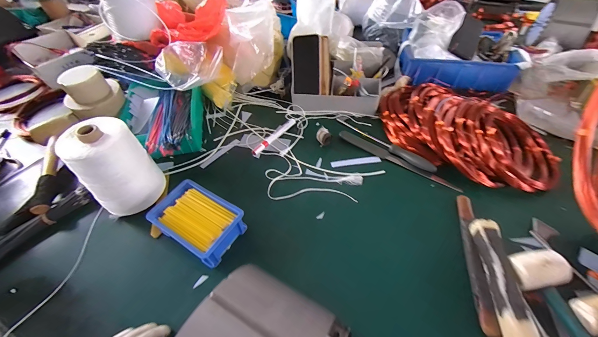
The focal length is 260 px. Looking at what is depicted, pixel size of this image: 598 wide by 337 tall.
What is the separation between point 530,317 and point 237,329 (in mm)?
383

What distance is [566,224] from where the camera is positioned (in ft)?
1.51

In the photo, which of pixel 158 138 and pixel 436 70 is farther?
pixel 436 70

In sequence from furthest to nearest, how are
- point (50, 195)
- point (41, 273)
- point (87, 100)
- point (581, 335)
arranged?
1. point (87, 100)
2. point (50, 195)
3. point (41, 273)
4. point (581, 335)

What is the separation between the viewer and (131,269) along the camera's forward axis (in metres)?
0.45

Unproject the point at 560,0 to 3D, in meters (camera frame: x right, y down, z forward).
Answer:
(0.763, -0.490, 0.751)

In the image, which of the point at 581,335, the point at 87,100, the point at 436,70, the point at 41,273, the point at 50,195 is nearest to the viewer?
the point at 581,335

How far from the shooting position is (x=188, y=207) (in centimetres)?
46.8

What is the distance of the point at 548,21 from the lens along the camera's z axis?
769 millimetres

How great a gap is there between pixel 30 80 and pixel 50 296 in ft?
2.34

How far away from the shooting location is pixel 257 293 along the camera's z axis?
230mm

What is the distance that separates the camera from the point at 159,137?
51.6cm

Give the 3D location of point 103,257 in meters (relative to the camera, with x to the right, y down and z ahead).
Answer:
(-0.344, 0.156, 0.453)

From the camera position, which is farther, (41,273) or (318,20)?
(318,20)

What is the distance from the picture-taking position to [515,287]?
0.36m

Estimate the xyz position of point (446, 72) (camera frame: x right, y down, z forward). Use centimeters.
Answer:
(40.2, -26.2, 70.2)

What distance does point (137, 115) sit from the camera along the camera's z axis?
611 millimetres

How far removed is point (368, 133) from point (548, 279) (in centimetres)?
40.8

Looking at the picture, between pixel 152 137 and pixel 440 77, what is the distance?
739 mm

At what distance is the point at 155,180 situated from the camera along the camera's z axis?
1.637 ft

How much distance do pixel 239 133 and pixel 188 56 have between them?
0.22 m

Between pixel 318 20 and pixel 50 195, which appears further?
pixel 318 20

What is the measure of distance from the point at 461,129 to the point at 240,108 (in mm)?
538
